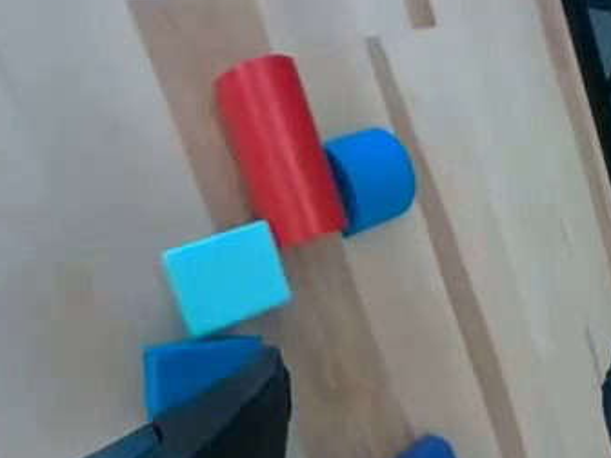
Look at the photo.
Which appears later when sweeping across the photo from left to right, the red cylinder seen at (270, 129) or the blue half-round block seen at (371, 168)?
The blue half-round block.
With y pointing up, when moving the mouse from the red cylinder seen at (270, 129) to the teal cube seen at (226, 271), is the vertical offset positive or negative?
Negative.
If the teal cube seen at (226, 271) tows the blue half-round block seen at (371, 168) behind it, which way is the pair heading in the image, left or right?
Left.
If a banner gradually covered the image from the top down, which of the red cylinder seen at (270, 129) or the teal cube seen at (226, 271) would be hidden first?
The red cylinder.
